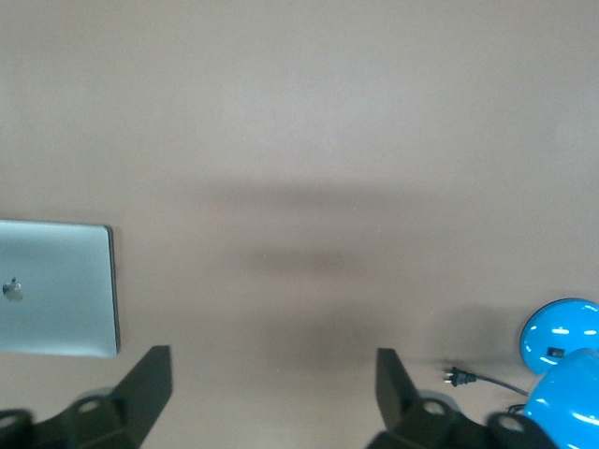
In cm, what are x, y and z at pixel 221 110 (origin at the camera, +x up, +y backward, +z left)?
(15.8, -49.5, 11.0)

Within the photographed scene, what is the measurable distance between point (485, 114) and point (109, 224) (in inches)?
21.91

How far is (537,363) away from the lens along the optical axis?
21.72 inches

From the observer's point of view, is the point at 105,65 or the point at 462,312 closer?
the point at 105,65

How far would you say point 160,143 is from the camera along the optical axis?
50.6 centimetres

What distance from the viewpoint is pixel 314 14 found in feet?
1.536

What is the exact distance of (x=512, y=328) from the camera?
0.553 meters

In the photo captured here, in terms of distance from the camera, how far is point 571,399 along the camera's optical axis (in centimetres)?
32.3

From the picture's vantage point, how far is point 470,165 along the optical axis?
50.4 centimetres

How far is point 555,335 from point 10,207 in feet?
2.742

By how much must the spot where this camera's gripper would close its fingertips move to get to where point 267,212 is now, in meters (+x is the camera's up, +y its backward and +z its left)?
(0.079, -0.359, 0.039)

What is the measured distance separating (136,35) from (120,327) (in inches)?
16.87

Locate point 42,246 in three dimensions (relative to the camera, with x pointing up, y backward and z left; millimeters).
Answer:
(-30, -531, 384)

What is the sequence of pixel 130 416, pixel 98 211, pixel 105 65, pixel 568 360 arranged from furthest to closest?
pixel 98 211 → pixel 105 65 → pixel 568 360 → pixel 130 416

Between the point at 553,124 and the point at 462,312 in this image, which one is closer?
the point at 553,124

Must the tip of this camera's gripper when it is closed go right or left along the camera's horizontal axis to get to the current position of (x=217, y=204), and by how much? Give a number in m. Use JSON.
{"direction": "left", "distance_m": 0.111}

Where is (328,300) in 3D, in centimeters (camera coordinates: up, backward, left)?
(-11.3, -54.9, -4.1)

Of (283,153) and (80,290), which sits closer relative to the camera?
(283,153)

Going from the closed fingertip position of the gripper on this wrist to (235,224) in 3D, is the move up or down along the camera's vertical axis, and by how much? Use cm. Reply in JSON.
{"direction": "up", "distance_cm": 6.3}

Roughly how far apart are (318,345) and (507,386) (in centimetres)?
30.9

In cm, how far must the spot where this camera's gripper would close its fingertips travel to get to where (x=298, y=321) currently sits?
40.3

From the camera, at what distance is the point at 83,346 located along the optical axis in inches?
22.16

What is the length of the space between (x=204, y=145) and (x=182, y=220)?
0.114 meters

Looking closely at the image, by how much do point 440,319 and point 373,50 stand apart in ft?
1.316

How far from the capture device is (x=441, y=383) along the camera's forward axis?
57.4cm

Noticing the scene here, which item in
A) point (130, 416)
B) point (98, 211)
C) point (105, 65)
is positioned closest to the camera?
point (130, 416)

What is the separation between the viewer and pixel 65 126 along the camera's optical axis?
504mm
